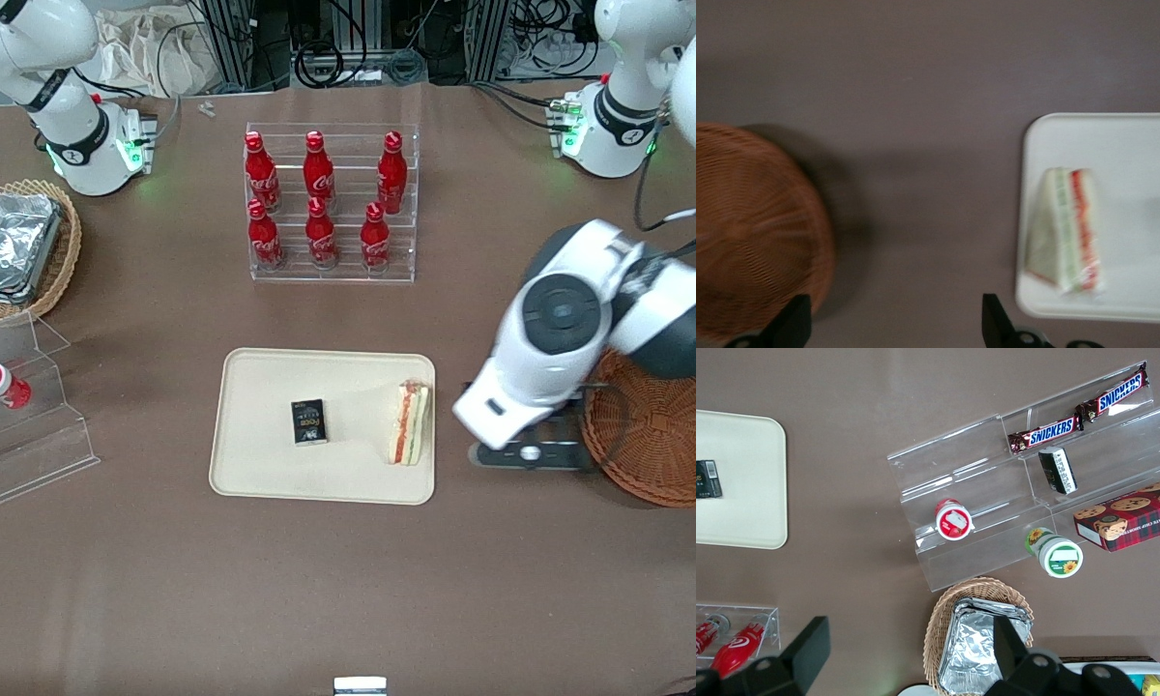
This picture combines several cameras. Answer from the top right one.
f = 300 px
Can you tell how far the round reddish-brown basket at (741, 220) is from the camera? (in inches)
Approximately 16.1 inches
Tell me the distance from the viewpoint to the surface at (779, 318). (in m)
Approximately 0.116 meters
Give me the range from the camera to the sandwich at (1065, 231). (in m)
Approximately 0.367 meters
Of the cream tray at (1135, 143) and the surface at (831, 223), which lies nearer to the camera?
The cream tray at (1135, 143)
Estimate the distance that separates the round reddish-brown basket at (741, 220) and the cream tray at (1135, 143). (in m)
Approximately 0.513 meters
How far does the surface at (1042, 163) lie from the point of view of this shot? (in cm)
Approximately 36.5 centimeters
